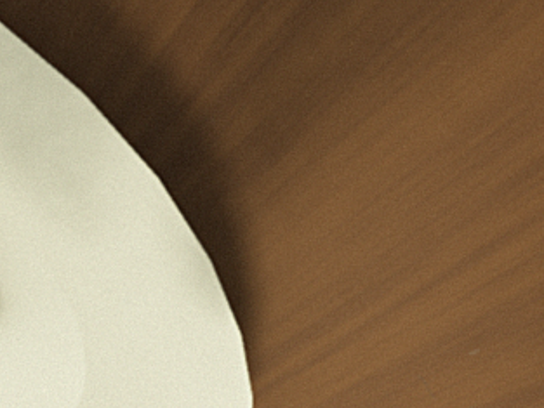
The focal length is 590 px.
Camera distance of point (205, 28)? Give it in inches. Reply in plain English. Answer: Along the camera's viewing axis, point (205, 28) is 3.9 in out.
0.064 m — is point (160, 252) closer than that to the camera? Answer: no
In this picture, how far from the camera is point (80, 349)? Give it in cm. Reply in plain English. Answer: Point (80, 349) has a depth from the camera of 13.7 cm.
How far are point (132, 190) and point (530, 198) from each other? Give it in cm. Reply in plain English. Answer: Between point (132, 190) and point (530, 198), the distance is 6.6 cm.
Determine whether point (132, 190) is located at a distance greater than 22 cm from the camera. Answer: no
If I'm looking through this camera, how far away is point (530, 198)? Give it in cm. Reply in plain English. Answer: The range from the camera to point (530, 198) is 10.7 cm.
